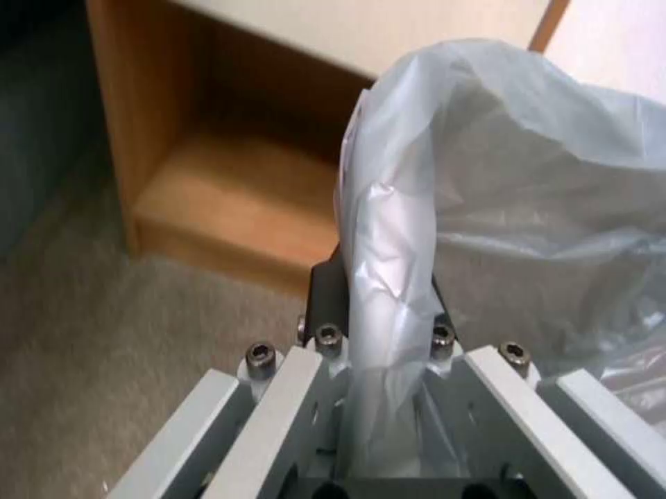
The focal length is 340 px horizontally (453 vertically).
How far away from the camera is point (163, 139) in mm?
463

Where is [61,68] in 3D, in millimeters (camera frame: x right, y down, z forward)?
(-333, -161, 408)

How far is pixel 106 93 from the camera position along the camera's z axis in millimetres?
332

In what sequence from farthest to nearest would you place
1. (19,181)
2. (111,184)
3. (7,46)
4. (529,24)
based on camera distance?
(111,184) > (19,181) > (7,46) > (529,24)

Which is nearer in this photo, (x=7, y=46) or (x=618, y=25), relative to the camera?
(x=7, y=46)

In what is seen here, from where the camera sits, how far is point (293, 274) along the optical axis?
0.463 m

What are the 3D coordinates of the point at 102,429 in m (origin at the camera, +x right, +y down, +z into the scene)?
(-0.248, 0.147, 0.355)

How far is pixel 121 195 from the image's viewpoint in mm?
408

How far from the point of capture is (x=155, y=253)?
0.468m

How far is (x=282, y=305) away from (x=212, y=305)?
0.095 m

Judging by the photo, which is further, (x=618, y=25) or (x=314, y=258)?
(x=618, y=25)

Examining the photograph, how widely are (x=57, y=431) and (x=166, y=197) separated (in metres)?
0.227

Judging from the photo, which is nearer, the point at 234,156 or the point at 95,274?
the point at 95,274

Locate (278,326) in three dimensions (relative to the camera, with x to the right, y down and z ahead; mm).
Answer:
(-77, 83, 468)

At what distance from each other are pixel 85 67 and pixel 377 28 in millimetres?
408

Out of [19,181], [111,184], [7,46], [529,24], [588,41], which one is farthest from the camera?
[588,41]

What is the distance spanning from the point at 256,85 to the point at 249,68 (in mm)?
26

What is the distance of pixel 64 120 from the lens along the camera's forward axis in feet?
1.434

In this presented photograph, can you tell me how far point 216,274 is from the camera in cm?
48.0

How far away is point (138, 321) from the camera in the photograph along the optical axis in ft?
1.378

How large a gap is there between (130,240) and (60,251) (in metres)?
0.084

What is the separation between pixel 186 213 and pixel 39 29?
0.207 meters

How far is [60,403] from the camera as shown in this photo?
35.4cm
